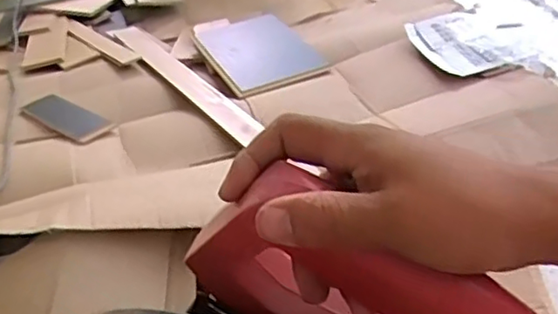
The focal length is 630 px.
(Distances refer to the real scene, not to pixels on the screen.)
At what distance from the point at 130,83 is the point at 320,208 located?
1009 mm

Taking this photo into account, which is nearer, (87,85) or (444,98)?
(444,98)

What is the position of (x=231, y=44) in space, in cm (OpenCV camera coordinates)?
(-9.7, -22.9, 128.6)

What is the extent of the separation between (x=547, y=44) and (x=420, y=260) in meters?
1.00

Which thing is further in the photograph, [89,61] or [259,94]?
[89,61]

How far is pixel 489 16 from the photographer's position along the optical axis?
1256 millimetres

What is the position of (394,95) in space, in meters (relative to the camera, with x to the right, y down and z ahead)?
(0.204, -0.109, 1.111)

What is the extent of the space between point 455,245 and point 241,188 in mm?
108

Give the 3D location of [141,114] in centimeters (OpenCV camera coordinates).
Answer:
(-25.1, -7.7, 115.2)

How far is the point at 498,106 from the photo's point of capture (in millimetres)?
990

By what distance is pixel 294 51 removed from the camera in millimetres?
1251

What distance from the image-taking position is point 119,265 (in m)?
0.75

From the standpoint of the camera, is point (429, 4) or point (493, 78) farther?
point (429, 4)

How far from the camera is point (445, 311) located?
0.29m

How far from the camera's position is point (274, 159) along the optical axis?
0.32 meters

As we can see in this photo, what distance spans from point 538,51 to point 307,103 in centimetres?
42.6

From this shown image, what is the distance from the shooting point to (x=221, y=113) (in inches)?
42.79

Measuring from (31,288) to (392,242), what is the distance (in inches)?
22.10

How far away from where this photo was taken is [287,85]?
1.12m

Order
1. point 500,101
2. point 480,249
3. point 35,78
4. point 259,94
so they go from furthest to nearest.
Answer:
point 35,78
point 259,94
point 500,101
point 480,249

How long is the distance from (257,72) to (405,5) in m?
0.37

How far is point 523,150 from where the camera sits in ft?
3.04

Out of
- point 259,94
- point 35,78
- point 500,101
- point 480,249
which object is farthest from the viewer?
point 35,78
